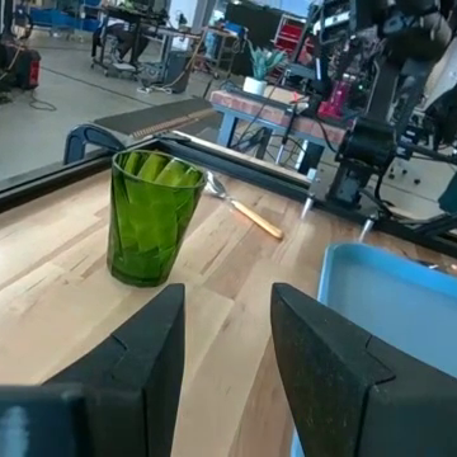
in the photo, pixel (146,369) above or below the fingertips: below
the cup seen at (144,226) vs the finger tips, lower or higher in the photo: higher
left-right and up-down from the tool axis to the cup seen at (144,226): 58 millimeters to the left, 67 millimeters down
